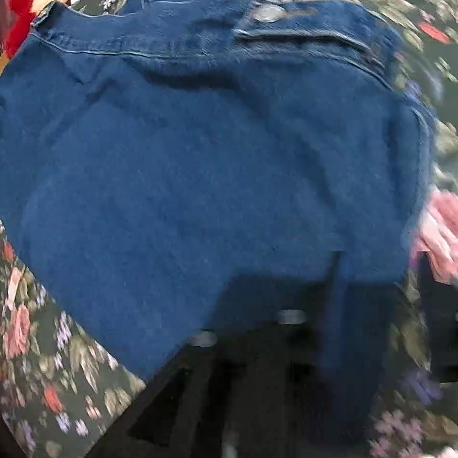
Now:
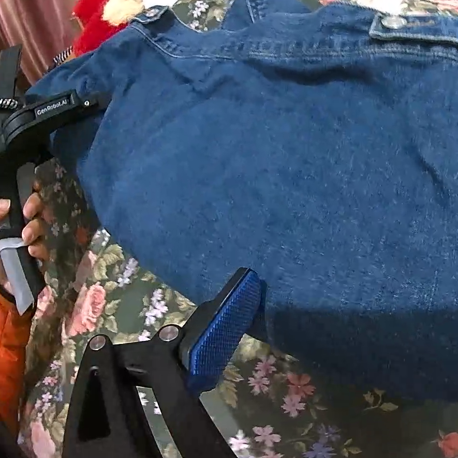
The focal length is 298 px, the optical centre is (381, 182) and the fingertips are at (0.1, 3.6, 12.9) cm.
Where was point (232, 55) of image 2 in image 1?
[115, 52]
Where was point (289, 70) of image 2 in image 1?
[161, 75]
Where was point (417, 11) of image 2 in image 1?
out of view
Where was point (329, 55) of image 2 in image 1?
[195, 58]
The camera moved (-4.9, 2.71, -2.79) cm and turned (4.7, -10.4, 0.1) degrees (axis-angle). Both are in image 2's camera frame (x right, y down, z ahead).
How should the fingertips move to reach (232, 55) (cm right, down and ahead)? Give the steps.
In image 1: (115, 52)
Lens distortion: too large to triangulate
Depth ≈ 20.5 cm
Right of the camera ≈ -12.1 cm
Down from the camera ≈ -10.4 cm
From the fingertips = (right, down, depth) − fingertips = (-12.1, -10.4, 20.5) − (0.1, 3.6, 12.9) = (-12.2, -14.0, 7.6) cm
Between the fingers? no
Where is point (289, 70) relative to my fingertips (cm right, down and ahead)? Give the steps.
In image 1: (161, 75)
Lens distortion: too large to triangulate
Depth ≈ 19.6 cm
Right of the camera ≈ -6.6 cm
Down from the camera ≈ -8.0 cm
From the fingertips = (right, down, depth) − fingertips = (-6.6, -8.0, 19.6) − (0.1, 3.6, 12.9) = (-6.7, -11.6, 6.7) cm
Between the fingers? no
